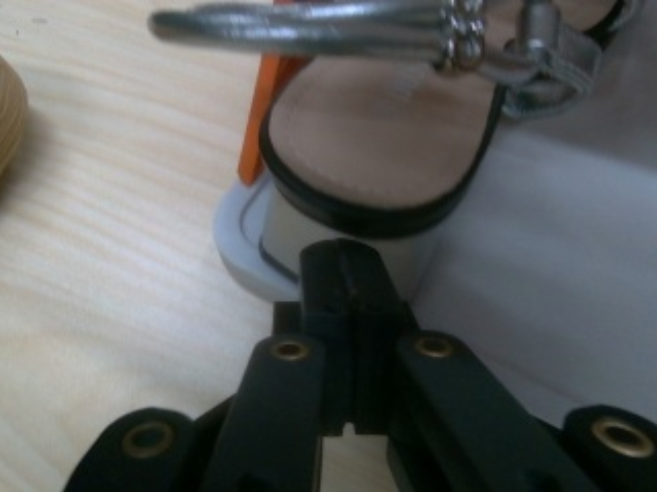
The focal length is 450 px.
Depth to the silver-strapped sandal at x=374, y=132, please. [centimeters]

10.2 centimeters

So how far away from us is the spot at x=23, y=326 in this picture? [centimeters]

14.3 centimeters

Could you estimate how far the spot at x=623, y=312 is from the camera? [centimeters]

13.8 centimeters

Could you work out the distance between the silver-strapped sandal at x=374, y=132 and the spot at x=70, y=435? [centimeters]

12.3 centimeters

